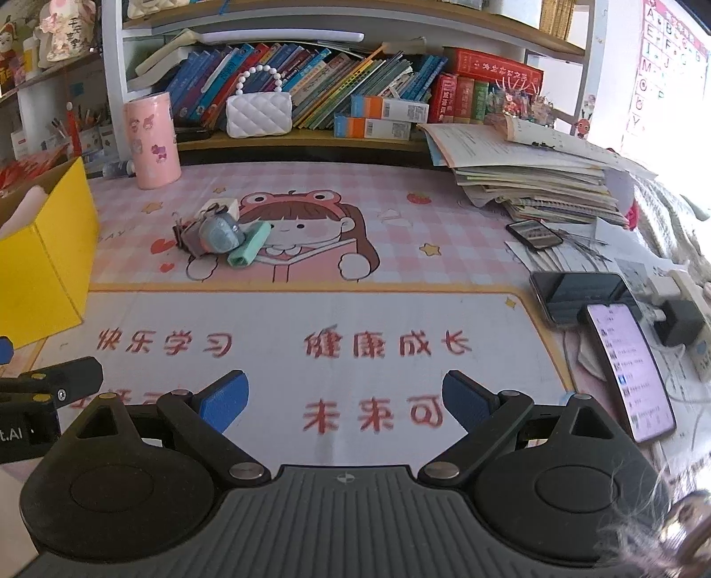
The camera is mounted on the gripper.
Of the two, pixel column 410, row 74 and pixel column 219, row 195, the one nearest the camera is pixel column 219, row 195.
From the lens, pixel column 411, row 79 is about 0.543 meters away.
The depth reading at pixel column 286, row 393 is 0.227 meters.
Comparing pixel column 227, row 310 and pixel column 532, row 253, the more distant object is pixel column 532, row 253.
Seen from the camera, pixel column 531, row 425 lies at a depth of 0.075 meters.
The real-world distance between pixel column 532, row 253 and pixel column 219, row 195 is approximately 0.448 meters.
